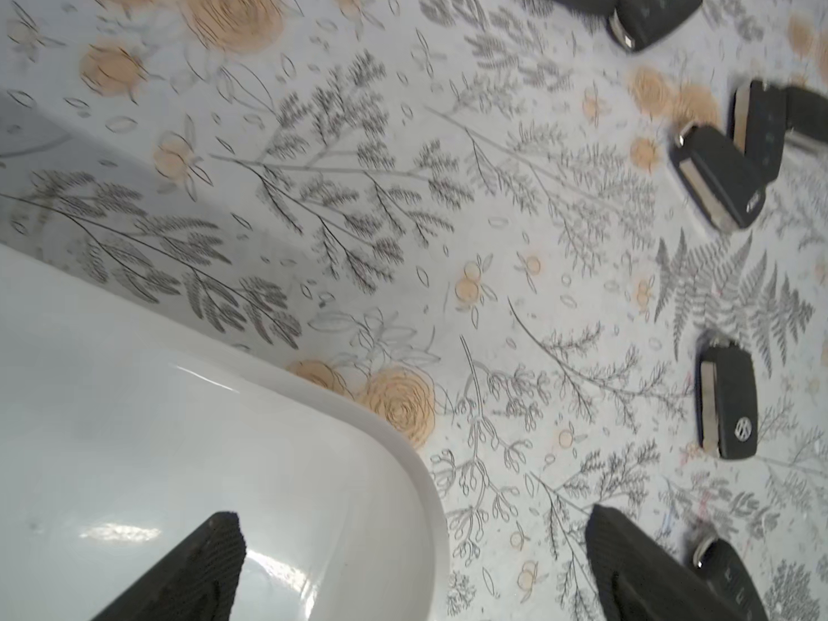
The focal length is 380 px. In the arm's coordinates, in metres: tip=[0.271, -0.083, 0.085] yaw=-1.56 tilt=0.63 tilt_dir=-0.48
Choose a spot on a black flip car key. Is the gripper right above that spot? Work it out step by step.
Black flip car key: pixel (758, 120)
Spot straight below the gripper: (350, 445)
Error right in the image: about 0.264 m
Error up in the image: about 0.177 m
Image right, in the arm's axes = (cos(yaw), sin(yaw)) = (cos(-1.56), sin(-1.56)) = (0.011, -1.000)
Image up, in the arm's axes = (-sin(yaw), cos(yaw)) = (1.000, 0.011)
Move = error right * image right + error up * image up = 0.264 * (0.011, -1.000) + 0.177 * (1.000, 0.011) = (0.180, -0.262) m
Goal = tip + move = (0.271, -0.083) + (0.180, -0.262) = (0.451, -0.345) m
Distance to move = sqrt(0.180^2 + (-0.262)^2) = 0.318 m
Lined up (within 0.02 m)? 0.318 >= 0.02, so no
